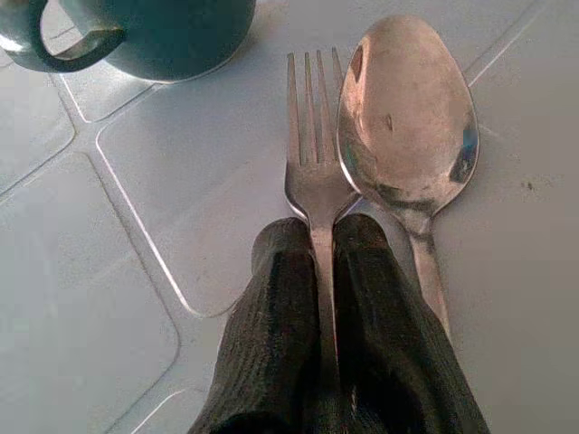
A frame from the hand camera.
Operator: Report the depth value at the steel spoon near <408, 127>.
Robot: 4.2 inches
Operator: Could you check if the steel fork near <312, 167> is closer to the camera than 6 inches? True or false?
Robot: true
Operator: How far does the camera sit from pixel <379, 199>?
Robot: 4.1 inches
